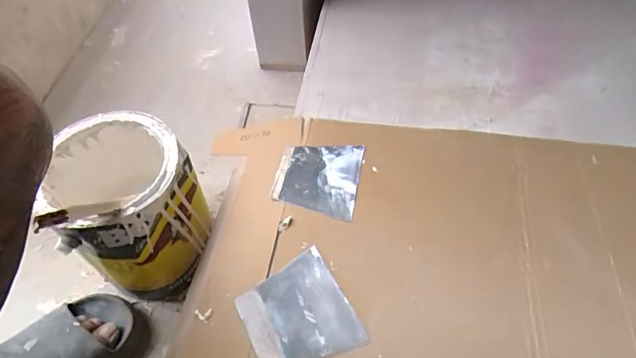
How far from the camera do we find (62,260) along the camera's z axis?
650 millimetres

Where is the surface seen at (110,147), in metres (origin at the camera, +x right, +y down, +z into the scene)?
(-0.260, -0.040, 0.534)

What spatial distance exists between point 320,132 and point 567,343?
358mm

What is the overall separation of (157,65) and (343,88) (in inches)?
18.94

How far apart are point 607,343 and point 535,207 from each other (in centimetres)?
15.2

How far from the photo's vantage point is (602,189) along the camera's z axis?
49.7cm

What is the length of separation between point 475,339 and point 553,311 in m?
0.09

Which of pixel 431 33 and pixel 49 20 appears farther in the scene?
pixel 49 20

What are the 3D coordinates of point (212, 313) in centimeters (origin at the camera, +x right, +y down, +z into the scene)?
(-10.8, 13.7, 43.4)

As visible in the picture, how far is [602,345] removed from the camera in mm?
399

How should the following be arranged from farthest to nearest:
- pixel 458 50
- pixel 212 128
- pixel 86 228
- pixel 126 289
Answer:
pixel 212 128
pixel 458 50
pixel 126 289
pixel 86 228

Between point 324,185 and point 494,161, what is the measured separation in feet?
0.69

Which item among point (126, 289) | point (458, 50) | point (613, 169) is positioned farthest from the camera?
point (458, 50)

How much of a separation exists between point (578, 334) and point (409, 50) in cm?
46.0

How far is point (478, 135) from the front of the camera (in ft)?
1.82

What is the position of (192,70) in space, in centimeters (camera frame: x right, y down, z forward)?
(-25.8, -22.4, 87.8)

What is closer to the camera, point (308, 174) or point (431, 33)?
point (308, 174)

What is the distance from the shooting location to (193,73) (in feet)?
2.86

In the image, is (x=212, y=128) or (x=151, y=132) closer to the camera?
(x=151, y=132)

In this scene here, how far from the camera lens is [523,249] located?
18.02 inches

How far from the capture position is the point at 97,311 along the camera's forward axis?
56.0 cm

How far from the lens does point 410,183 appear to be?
1.653ft

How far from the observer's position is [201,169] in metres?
0.72
